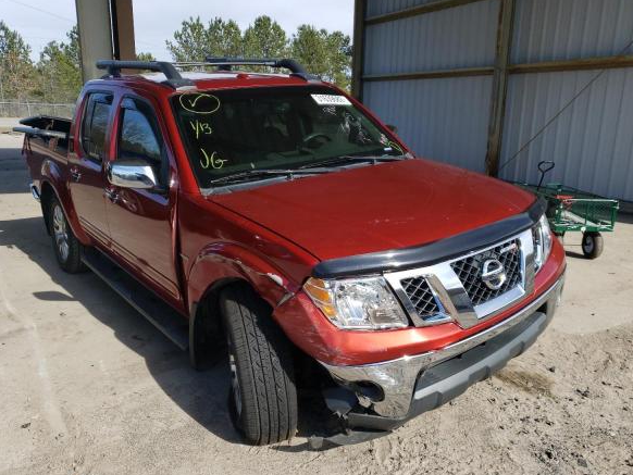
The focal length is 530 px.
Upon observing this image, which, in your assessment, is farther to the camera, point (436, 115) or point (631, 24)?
point (436, 115)

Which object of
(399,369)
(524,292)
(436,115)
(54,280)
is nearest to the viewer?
(399,369)

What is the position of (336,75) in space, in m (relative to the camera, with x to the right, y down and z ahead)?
(2.49, -19.96, 65.04)

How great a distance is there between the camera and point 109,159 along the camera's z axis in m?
3.87

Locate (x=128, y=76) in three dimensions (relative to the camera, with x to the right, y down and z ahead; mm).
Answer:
(-1436, -1233, 4082)

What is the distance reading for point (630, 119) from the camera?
8281 mm

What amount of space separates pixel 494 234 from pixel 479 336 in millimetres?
473

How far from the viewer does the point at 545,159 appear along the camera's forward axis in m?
9.80

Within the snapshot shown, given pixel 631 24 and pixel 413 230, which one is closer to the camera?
pixel 413 230

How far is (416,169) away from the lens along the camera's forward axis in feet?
11.1

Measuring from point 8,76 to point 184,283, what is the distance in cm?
7007

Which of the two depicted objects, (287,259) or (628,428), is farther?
(628,428)

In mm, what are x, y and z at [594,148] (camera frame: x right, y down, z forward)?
(4716, -1513, 8857)

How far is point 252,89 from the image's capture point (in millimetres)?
3572

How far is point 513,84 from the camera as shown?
10300 mm

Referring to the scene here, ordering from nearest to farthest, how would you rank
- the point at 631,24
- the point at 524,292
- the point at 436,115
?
the point at 524,292 < the point at 631,24 < the point at 436,115

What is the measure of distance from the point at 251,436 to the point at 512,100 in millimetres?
9587

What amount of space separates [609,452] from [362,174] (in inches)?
76.7

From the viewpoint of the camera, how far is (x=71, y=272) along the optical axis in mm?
5413

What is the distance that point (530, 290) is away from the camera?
8.36 feet

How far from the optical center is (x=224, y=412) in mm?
3002

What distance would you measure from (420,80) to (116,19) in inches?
273

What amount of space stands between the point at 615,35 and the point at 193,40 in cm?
6431
